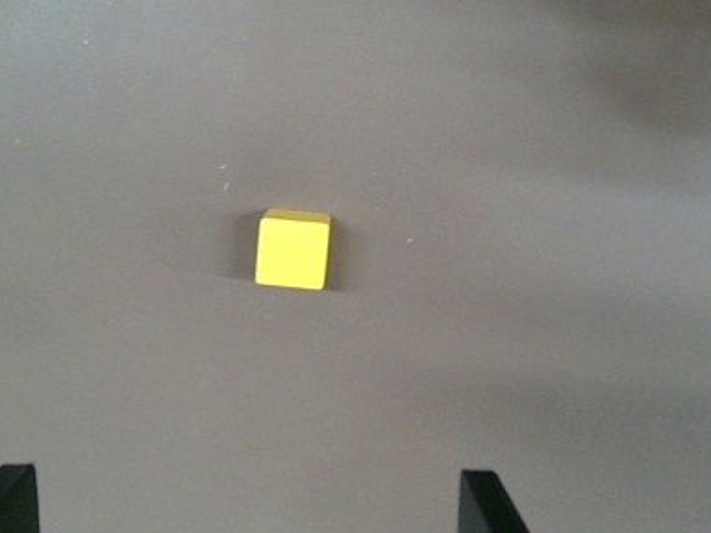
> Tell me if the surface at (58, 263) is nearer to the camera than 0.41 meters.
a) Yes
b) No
b
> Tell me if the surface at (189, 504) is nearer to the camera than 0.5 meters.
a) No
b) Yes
a
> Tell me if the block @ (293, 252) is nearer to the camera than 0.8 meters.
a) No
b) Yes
b
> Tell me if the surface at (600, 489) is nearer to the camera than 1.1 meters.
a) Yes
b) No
a
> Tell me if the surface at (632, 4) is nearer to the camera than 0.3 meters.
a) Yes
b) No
b
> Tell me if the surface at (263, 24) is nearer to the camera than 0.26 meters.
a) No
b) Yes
a
